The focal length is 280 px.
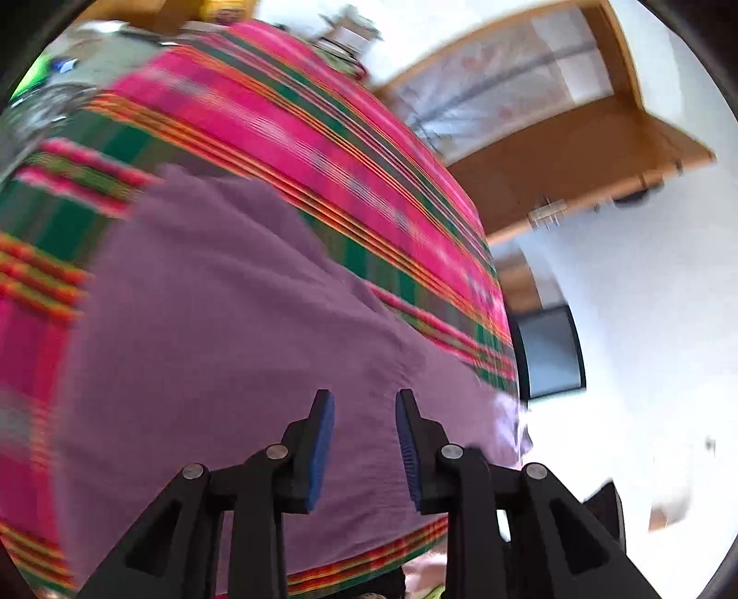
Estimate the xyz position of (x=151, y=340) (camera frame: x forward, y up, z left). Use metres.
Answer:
(0.100, -0.008, 0.096)

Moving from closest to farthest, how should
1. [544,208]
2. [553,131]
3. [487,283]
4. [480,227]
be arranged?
[487,283], [480,227], [544,208], [553,131]

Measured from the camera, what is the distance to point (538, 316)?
1172mm

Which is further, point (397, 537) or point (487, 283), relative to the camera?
point (487, 283)

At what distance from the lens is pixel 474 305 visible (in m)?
0.443

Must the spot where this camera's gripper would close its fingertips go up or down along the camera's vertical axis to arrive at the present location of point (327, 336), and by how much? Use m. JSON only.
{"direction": "up", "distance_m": 0.027}

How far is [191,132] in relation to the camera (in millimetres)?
146

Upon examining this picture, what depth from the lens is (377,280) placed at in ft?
0.863

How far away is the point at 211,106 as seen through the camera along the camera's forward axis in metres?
0.162

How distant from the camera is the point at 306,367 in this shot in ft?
0.515

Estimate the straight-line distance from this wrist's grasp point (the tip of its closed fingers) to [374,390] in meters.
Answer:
0.062

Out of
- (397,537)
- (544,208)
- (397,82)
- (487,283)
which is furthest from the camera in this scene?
(397,82)

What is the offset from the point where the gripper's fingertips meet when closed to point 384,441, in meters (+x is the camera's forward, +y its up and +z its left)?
(0.054, -0.047, -0.013)

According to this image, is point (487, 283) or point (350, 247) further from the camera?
point (487, 283)

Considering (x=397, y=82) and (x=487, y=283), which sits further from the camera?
(x=397, y=82)

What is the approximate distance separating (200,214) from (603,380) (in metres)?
1.449

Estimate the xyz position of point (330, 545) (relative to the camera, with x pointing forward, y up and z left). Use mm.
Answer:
(129, -133, 21)

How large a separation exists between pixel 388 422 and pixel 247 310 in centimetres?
12.2

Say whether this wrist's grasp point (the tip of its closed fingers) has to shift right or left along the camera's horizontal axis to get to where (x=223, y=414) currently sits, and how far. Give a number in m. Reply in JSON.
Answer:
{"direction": "left", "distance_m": 0.067}

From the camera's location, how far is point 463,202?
0.631 meters

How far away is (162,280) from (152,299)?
1.1cm

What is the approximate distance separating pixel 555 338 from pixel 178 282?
54.70 inches

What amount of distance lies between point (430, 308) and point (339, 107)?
314 millimetres

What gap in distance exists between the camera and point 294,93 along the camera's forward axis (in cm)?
25.3

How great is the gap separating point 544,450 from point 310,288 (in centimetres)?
136.6

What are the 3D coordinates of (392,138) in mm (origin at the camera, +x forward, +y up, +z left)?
(426, 332, -48)

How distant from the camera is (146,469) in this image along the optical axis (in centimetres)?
8.1
